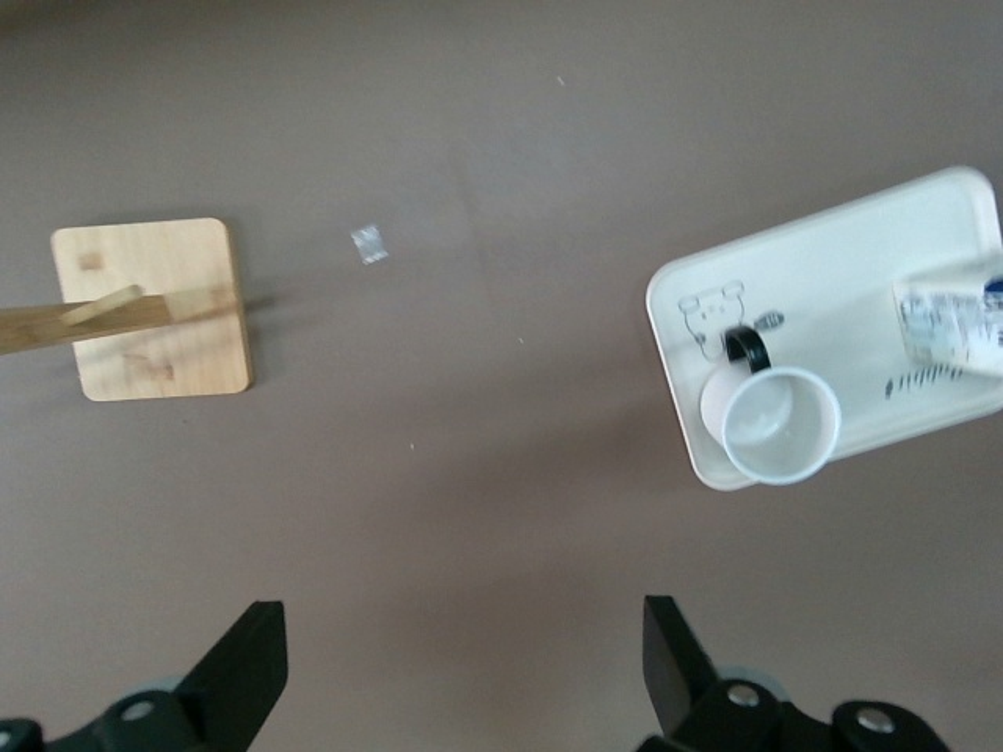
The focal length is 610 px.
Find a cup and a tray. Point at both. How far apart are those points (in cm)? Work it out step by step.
Cup: pixel (774, 426), depth ≈ 56.6 cm
Tray: pixel (848, 251), depth ≈ 53.1 cm
Gap in the image plane ≈ 16.5 cm
Depth gap = 56.6 - 53.1 = 3.5 cm
Total distance = √(gap in the image plane² + depth gap²) = √(16.5² + 3.5²) = 16.9 cm
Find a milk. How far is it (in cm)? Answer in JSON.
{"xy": [947, 320], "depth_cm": 48.3}
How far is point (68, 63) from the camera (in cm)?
52.4
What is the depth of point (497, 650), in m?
0.621
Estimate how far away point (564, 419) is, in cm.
57.1
